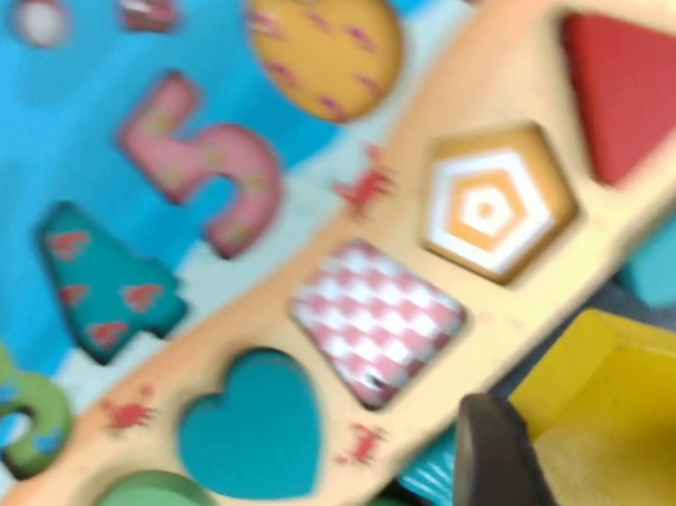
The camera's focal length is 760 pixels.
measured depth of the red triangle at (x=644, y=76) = 155 mm.
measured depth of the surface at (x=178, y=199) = 170 mm.
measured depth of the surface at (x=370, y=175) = 166 mm.
